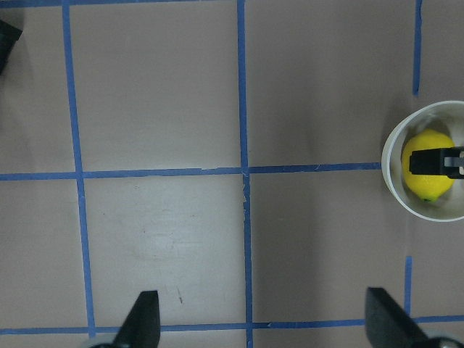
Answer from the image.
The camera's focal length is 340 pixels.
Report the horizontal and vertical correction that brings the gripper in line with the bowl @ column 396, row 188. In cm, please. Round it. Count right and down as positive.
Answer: [+21, -1]
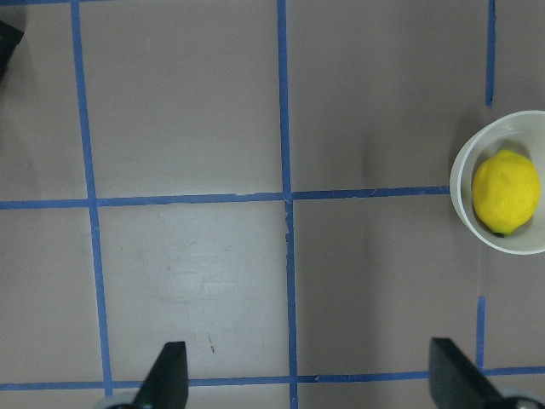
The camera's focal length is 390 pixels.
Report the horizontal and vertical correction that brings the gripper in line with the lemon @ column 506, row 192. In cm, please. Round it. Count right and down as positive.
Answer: [+23, -4]
